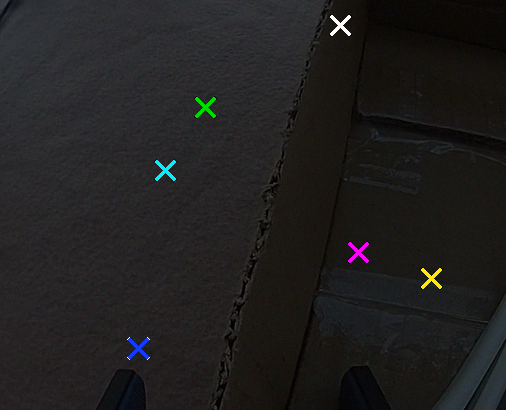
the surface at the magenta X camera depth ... 0.152 m
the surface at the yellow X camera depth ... 0.144 m
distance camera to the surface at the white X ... 0.154 m
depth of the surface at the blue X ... 0.142 m
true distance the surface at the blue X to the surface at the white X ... 0.130 m
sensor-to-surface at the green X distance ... 0.205 m
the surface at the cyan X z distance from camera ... 0.185 m
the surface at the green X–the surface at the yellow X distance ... 0.122 m
